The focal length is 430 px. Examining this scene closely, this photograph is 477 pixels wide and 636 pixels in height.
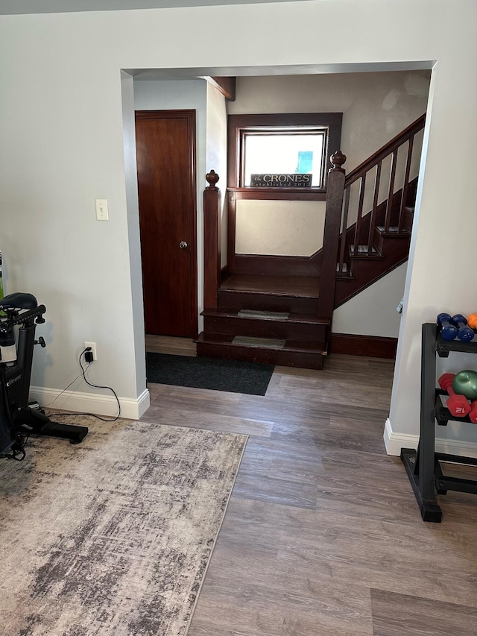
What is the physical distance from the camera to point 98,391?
2775mm

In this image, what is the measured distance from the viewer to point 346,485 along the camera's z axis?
7.09ft

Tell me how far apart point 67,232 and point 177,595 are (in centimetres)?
197

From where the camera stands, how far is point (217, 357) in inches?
148

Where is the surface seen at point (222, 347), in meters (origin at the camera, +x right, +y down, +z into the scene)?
(-0.14, 0.25, 3.71)

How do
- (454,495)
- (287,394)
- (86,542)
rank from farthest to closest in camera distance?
(287,394) → (454,495) → (86,542)

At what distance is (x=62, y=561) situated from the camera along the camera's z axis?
1.68 meters

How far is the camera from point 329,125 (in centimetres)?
415

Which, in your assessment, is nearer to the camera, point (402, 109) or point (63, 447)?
point (63, 447)

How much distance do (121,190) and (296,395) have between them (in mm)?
1824

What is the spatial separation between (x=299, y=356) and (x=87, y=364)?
66.7 inches

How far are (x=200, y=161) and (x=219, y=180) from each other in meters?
0.38

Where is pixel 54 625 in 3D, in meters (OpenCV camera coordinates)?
(-0.62, 1.03, 1.43)

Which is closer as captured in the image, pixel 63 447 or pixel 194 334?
pixel 63 447

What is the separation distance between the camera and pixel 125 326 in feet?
8.57

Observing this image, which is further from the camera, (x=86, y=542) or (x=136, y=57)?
(x=136, y=57)

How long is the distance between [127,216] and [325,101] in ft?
8.93

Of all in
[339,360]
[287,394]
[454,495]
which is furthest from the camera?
[339,360]

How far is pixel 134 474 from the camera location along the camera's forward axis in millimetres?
2203

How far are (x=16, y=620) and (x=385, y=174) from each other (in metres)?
4.30

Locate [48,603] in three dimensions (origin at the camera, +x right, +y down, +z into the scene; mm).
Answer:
(-675, 1012, 1509)

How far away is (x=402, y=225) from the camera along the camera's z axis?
368cm

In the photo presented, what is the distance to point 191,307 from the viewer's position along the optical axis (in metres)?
4.17
